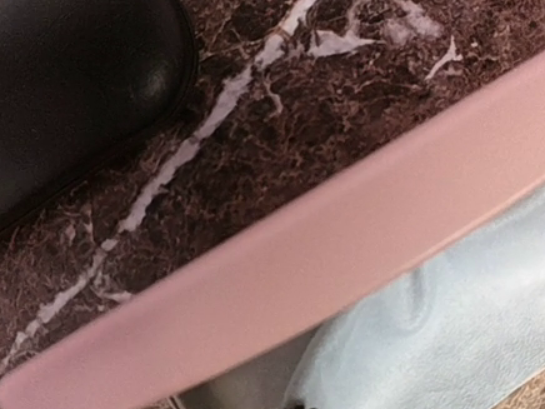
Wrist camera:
Of pixel column 521, row 289 and pixel column 145, row 248, the lower depth value goes to pixel column 521, row 289.
Pixel column 133, row 195 sits 0.136m from the camera.
Seen from the camera, pixel column 359, row 9 lies at a depth of 0.126m.
Seen from the camera, pixel column 254, row 54 lies at a depth of 0.130m.
The camera is separated from pixel column 243, row 387 by 0.134m.
